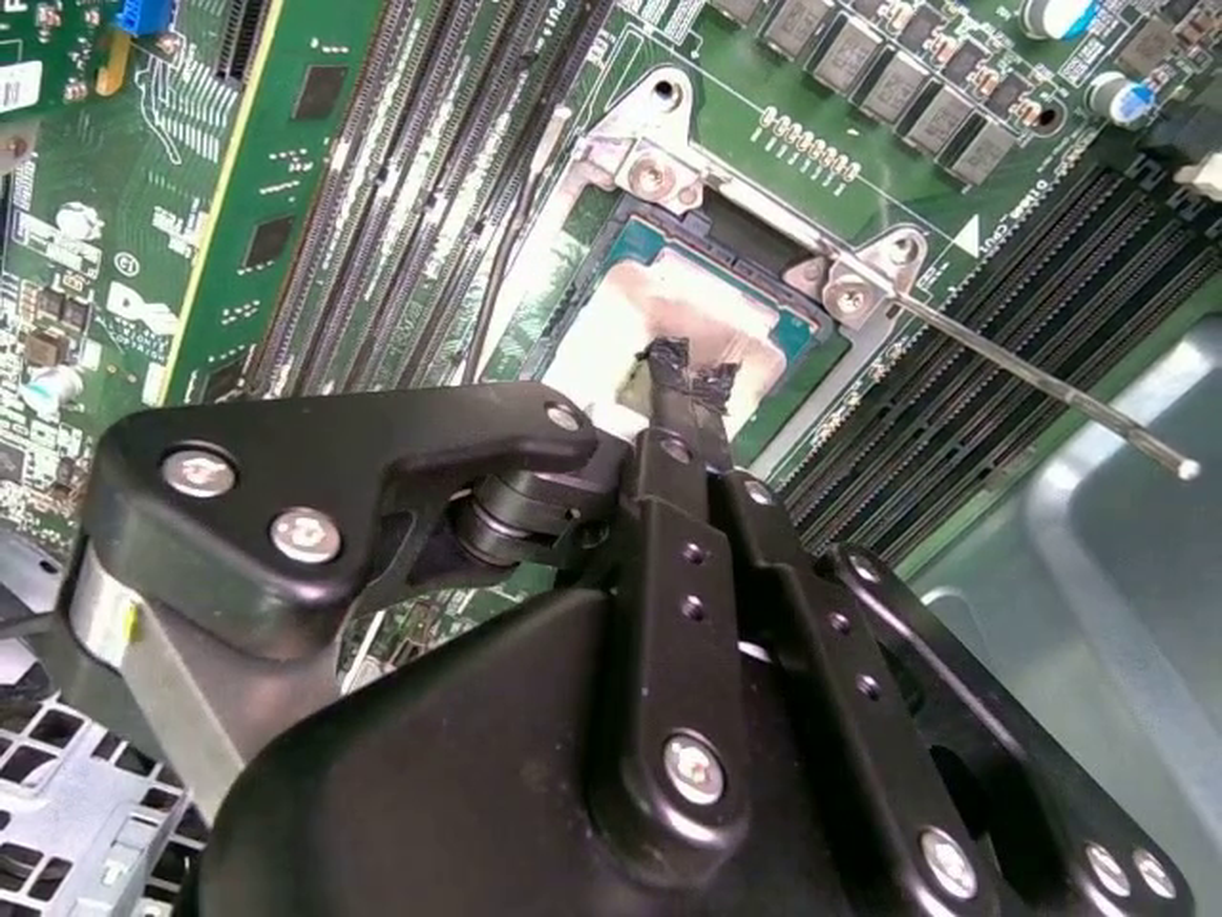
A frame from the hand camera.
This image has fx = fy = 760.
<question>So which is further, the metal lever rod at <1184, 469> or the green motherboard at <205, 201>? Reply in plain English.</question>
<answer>The green motherboard, it's more distant.</answer>
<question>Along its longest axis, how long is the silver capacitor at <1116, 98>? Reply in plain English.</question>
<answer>I make the silver capacitor at <1116, 98> about 11 mm.</answer>
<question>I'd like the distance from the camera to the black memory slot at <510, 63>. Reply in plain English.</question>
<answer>Approximately 135 mm.</answer>
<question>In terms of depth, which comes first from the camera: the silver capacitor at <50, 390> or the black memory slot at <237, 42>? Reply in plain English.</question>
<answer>Going with the black memory slot.</answer>
